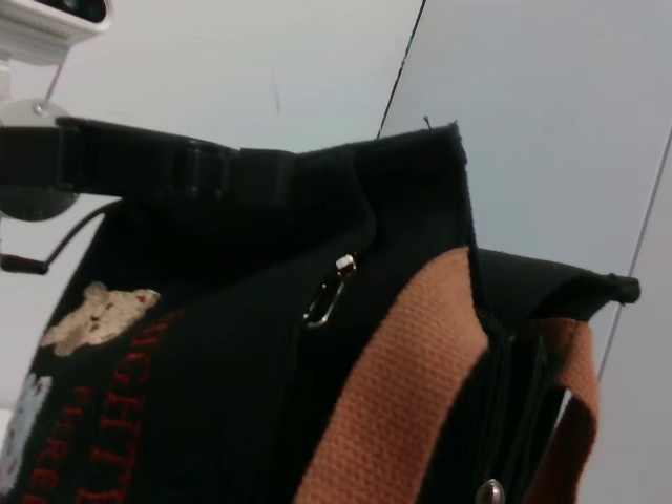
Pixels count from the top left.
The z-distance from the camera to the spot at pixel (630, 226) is 56.3 cm.
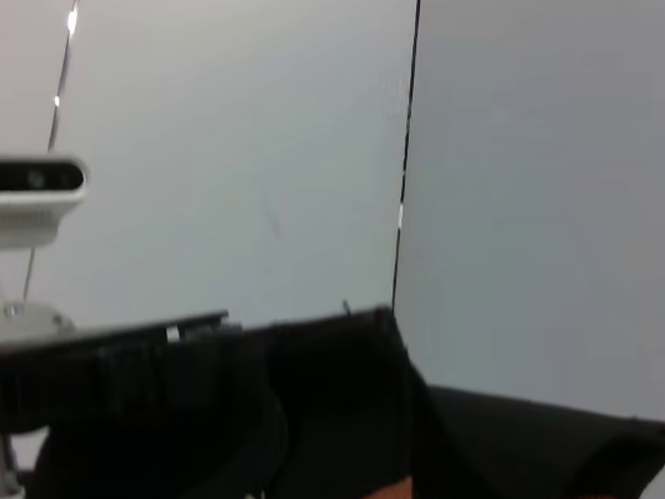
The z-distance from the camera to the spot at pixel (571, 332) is 62.6 cm.
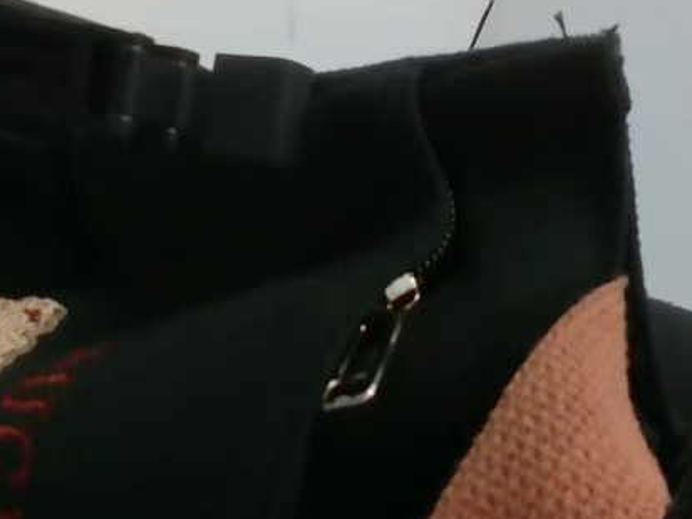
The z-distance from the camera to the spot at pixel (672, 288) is 60.7 cm.
